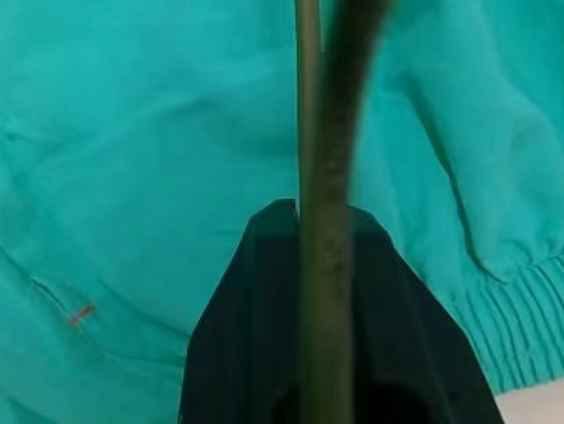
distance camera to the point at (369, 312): 3 inches
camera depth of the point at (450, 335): 3 inches
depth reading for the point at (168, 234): 5 inches
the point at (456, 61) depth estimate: 5 inches
